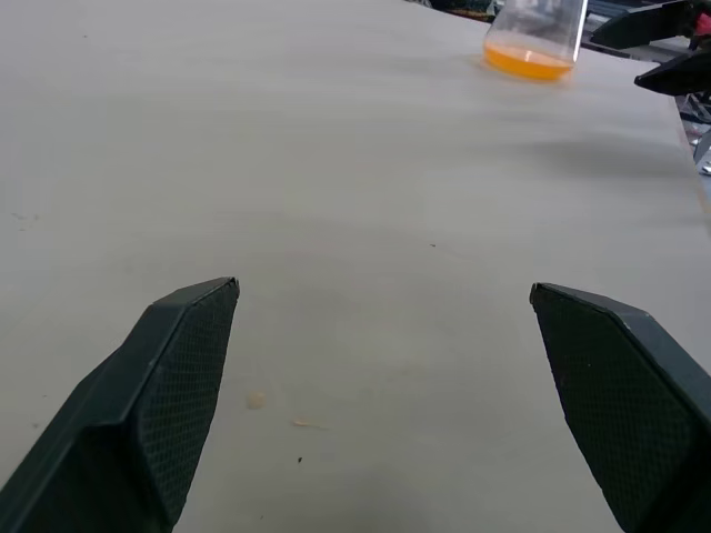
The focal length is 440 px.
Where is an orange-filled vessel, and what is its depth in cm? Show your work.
Position in the image: (533, 40)
Endpoints: (489, 29), (580, 43)
Apparent size = √((580 - 489)² + (43 - 29)²) = 92 px
Actual size ≈ 9.8 cm
Depth = focal length · actual size / apparent size = 440 · 9.8 / 92 = 46.9 cm
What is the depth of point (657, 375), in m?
0.062
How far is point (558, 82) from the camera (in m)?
0.485
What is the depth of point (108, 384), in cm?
6.1
